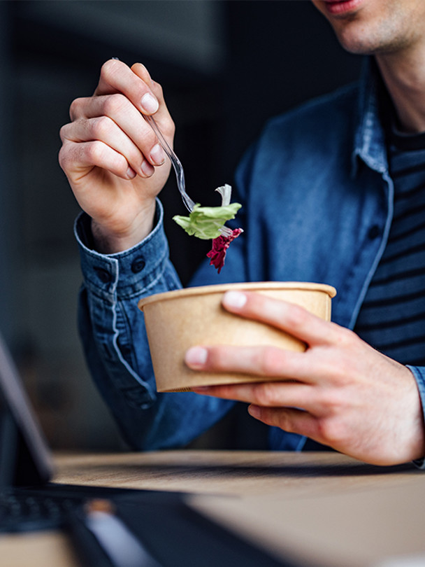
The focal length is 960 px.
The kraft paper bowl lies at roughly 0.71 m from the camera.
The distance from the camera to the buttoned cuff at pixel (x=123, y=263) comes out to 0.91 m.
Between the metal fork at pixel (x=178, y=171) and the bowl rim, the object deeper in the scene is the metal fork.
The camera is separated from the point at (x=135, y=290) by 0.93 m.
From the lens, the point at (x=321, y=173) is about 1.19 m away.
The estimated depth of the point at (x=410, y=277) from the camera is 1.04 m.
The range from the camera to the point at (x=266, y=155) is 1.25 m.
